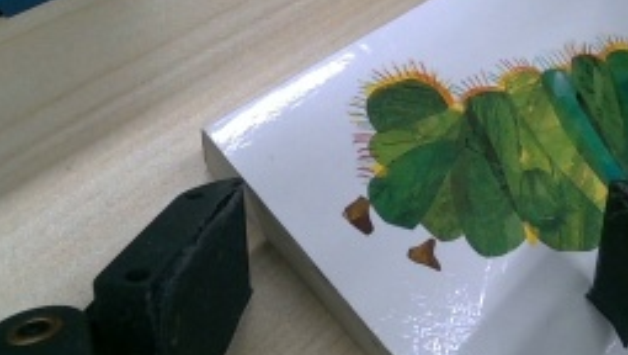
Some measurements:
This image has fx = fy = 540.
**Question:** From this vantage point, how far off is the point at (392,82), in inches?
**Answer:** about 4.6 in

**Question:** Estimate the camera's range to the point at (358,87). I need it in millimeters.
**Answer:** about 115 mm

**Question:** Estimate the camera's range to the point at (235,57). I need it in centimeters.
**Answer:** about 13.2 cm

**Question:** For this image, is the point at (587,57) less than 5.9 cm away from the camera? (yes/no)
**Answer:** no

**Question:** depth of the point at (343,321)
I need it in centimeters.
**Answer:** about 10.2 cm

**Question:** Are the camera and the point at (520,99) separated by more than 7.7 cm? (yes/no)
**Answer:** yes

